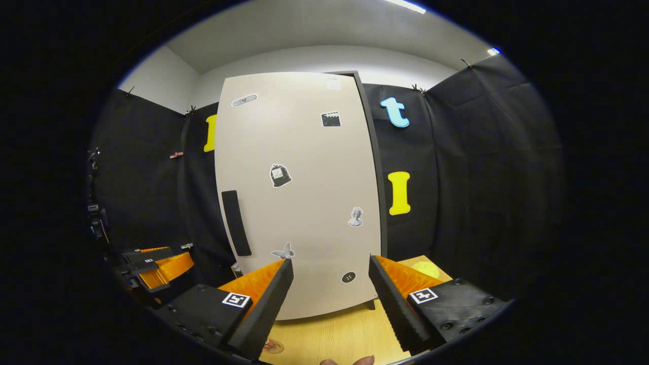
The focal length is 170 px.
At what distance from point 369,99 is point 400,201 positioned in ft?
2.645

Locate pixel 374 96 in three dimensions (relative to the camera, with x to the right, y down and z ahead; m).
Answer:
(0.346, -0.715, 0.930)

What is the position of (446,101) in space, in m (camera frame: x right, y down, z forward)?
(0.820, -0.652, 0.719)

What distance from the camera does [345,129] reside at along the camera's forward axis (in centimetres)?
35.2

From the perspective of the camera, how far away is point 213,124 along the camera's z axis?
2.310 feet

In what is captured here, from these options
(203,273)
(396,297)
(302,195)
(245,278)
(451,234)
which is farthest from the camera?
(451,234)

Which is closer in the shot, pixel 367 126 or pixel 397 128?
pixel 367 126

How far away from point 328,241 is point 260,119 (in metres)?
0.327

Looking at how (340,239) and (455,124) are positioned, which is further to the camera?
(455,124)

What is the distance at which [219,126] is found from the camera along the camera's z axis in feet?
0.842

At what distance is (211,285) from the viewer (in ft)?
2.231

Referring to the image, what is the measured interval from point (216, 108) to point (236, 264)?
0.974 metres

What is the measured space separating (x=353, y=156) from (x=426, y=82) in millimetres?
1496

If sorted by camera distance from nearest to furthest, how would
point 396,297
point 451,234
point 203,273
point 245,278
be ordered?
point 396,297
point 245,278
point 203,273
point 451,234

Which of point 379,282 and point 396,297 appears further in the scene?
point 379,282

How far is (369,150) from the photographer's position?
37.4 cm

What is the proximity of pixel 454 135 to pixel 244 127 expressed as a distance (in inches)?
44.45

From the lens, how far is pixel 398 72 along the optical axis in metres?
0.979

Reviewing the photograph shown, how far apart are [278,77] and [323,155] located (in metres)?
0.251

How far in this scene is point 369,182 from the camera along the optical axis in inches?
14.75

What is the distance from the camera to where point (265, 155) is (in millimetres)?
294

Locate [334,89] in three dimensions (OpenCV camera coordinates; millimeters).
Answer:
(23, -279, 342)

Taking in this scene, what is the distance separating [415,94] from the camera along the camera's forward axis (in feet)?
3.111
